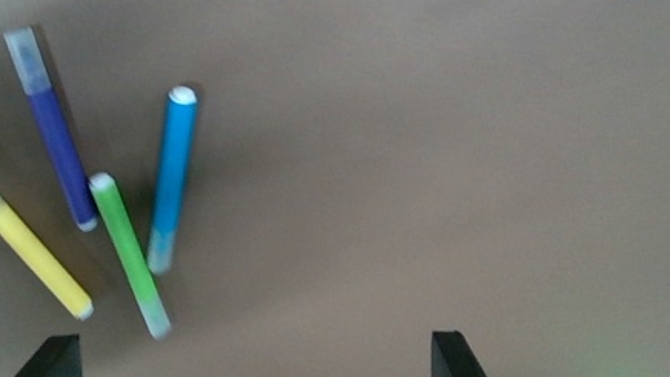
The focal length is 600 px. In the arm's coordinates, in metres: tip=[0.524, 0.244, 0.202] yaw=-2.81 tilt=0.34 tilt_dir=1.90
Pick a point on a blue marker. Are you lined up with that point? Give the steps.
Blue marker: pixel (22, 42)
Going straight down, the gripper lands at: (273, 74)
Error right in the picture ≈ -0.140 m
Error up in the picture ≈ 0.025 m
Picture right, in the arm's axes = (cos(yaw), sin(yaw)) = (cos(-2.81), sin(-2.81)) = (-0.946, -0.326)
Picture up, in the arm's axes = (-sin(yaw), cos(yaw)) = (0.326, -0.946)
Move = error right × picture right + error up × picture up = -0.140 × (-0.946, -0.326) + 0.025 × (0.326, -0.946) = (0.141, 0.022) m
New position = tip + move = (0.524, 0.244) + (0.141, 0.022) = (0.665, 0.266) m
Length of the move = √(0.141² + 0.022²) = 0.143 m
Lined up (within 0.02 m)? 0.143 ≥ 0.02, so no
